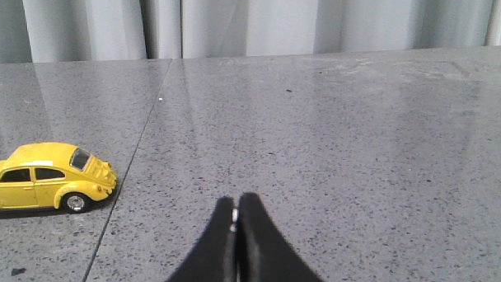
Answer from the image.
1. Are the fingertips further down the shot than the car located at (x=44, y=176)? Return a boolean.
True.
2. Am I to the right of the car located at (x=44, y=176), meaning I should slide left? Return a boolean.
True
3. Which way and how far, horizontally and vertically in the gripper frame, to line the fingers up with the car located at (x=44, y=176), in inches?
It's 5.2 inches left and 2.6 inches down in the gripper's frame.
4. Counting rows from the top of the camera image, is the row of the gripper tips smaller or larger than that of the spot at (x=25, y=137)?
The row number is larger for the gripper tips.
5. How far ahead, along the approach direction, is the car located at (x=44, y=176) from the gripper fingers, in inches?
I'd say 5.7 inches.
